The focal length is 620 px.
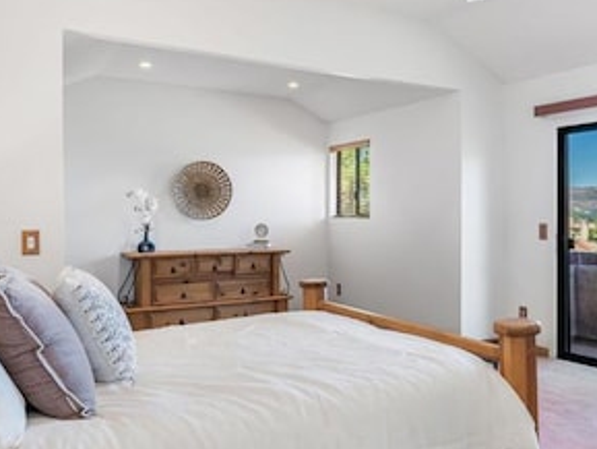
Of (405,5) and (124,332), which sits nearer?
(124,332)

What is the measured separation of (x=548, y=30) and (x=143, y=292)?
3.83m

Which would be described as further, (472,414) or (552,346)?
(552,346)

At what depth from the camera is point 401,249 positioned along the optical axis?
5677 mm

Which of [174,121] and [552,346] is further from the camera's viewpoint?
[174,121]

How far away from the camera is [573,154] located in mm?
4727

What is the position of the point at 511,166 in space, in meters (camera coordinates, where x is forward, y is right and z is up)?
(5.15, 1.85, 0.50)

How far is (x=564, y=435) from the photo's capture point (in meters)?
3.25

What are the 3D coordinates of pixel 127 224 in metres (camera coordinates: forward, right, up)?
(5.95, -1.52, 0.01)

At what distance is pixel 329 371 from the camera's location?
6.79 feet

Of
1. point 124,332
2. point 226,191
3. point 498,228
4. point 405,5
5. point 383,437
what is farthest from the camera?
point 226,191

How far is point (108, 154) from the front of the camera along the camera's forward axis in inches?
232

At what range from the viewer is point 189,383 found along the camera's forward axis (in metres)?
2.04

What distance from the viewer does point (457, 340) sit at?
7.85 ft

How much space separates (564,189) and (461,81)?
1.21 m

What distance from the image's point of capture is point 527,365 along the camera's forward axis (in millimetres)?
2102

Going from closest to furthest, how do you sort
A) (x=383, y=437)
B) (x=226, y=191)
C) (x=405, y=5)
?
(x=383, y=437) → (x=405, y=5) → (x=226, y=191)

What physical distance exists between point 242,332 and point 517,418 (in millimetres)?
1239

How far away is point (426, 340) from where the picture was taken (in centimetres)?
251

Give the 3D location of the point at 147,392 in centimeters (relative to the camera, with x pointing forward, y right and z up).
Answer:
(196, -44, -50)

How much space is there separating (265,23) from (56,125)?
1419 millimetres

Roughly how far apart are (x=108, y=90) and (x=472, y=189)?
3370 mm

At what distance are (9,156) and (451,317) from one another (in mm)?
3412
